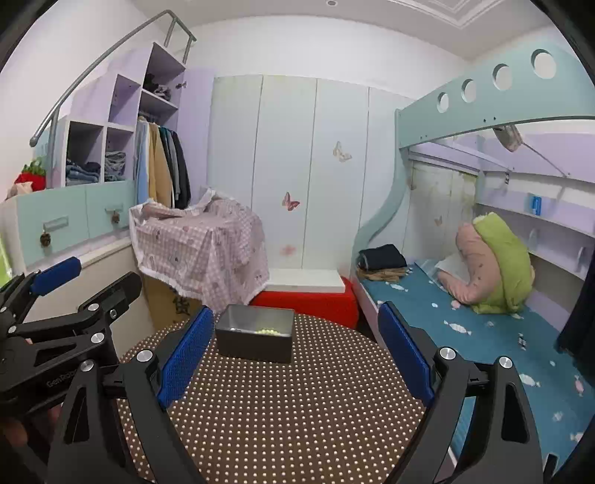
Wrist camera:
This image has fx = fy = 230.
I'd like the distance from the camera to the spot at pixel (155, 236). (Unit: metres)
0.917 metres or so.
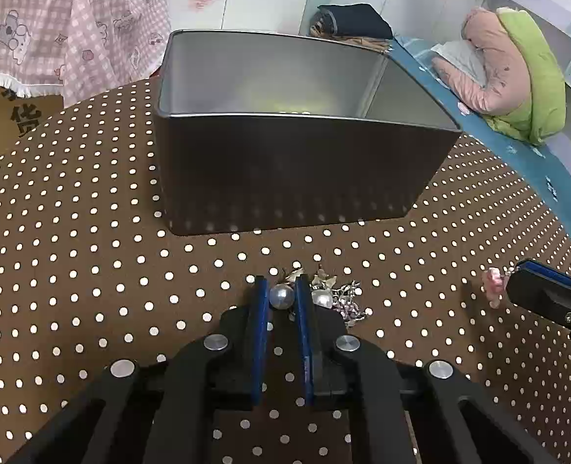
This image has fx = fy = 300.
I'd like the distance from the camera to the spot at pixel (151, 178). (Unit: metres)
0.160 metres or so.
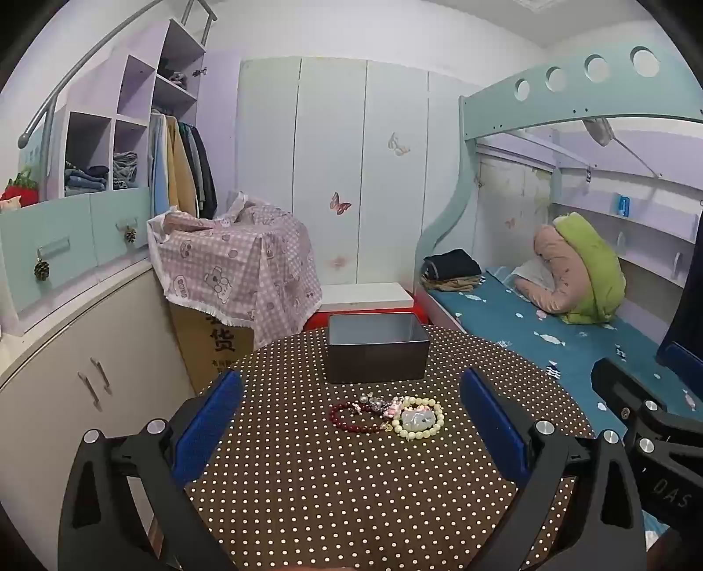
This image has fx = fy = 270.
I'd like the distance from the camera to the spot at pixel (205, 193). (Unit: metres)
1.199 metres or so.
